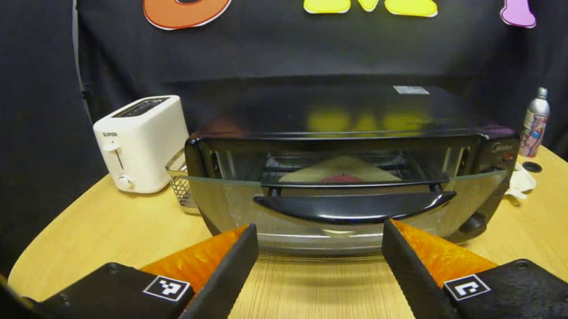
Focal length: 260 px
line length the black electric oven at pixel [342, 114] to the plate at pixel [519, 183]: 42.2cm
the plate at pixel [519, 183] minus the black electric oven at pixel [342, 114] depth: 7.9cm
sensor-to-white toaster at pixel [140, 142] distance: 41.6cm
nearest to cam (pixel [306, 274]|pixel [127, 40]): pixel [306, 274]
